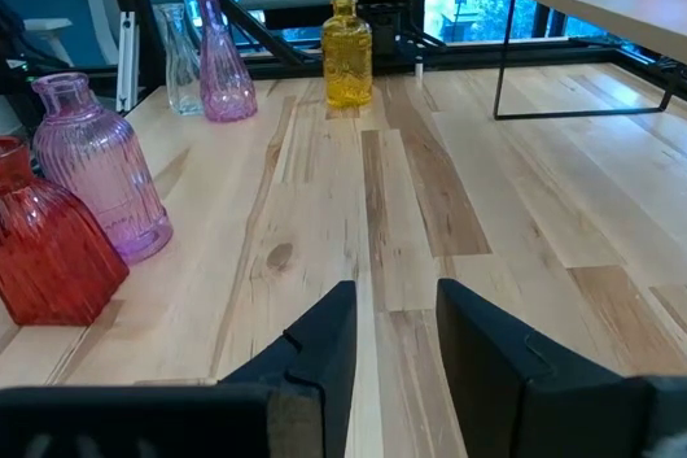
Toward the red vase @ (57,270) in the image: is the ribbed pink vase @ (86,145) moved up or down?
down
what side of the red vase @ (57,270) is the gripper on, horizontally speaking, in this image?
right
What horizontal direction in the frame should the ribbed pink vase @ (86,145) be shifted so that it lines up with the gripper?
right
